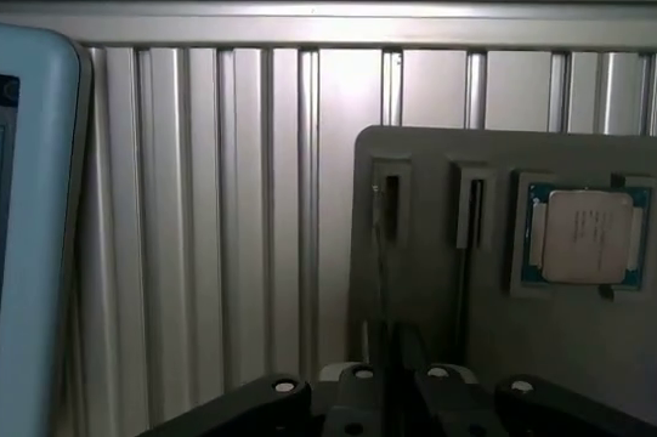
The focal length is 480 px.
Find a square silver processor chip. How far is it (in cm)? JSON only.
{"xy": [589, 222], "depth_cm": 20.9}
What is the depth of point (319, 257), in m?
0.23
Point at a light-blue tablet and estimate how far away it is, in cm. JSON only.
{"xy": [28, 78], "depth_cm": 19.5}
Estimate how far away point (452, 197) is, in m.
0.22
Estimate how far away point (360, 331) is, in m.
0.23
